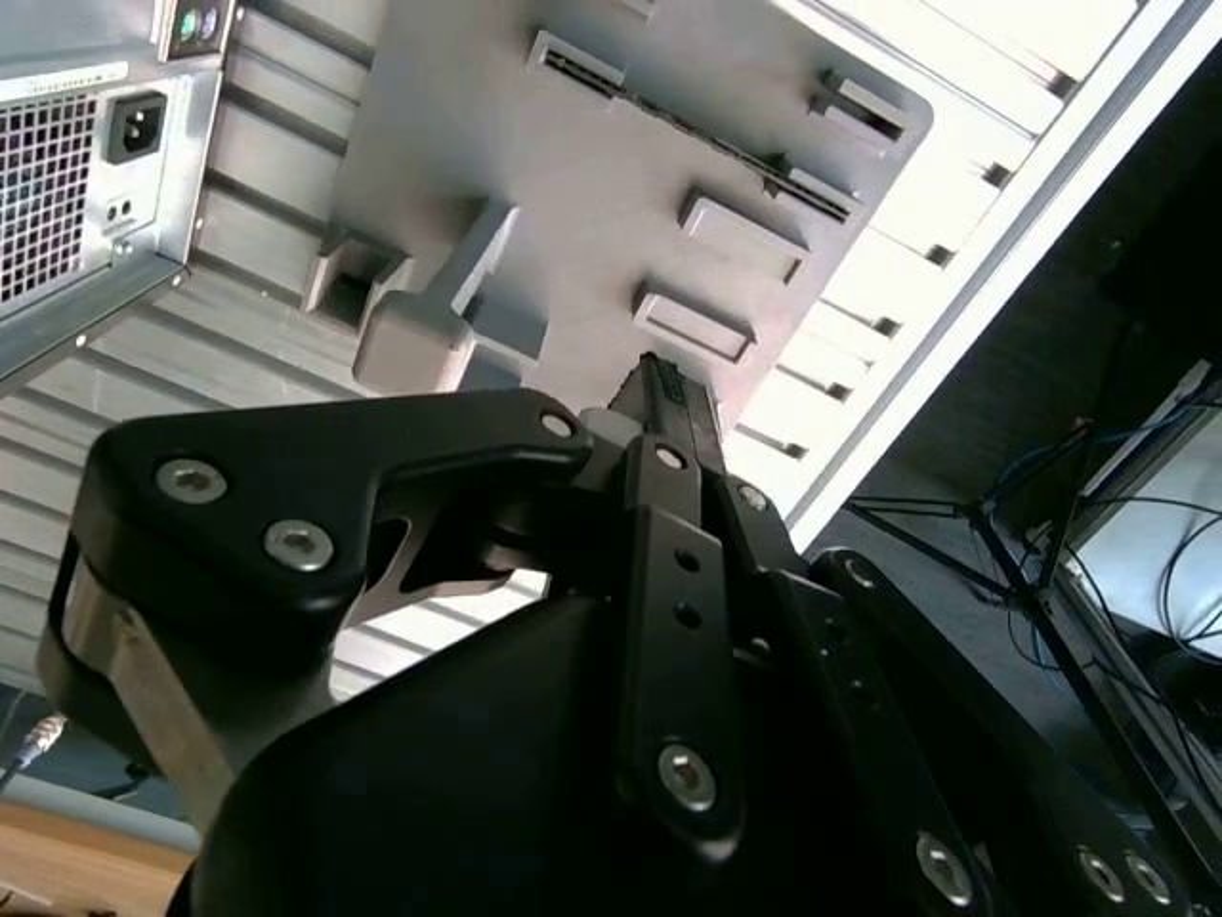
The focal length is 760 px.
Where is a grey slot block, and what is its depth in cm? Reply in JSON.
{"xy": [760, 249], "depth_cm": 33.2}
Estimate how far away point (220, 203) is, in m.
0.346
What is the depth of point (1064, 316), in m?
1.207
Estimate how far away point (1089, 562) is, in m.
1.305
